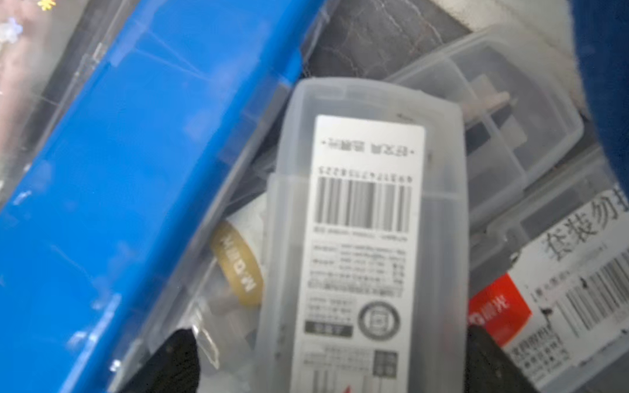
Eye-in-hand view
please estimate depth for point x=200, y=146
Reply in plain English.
Maybe 10.4 centimetres.
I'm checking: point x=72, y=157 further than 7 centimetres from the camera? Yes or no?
Yes
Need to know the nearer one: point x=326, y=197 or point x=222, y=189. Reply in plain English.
Point x=326, y=197 is the nearer one.
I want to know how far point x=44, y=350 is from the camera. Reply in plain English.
The camera is 10.1 centimetres from point x=44, y=350.
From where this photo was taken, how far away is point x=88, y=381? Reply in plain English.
Depth: 10.2 centimetres.
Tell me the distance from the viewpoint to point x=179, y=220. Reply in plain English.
About 10.3 centimetres from the camera.
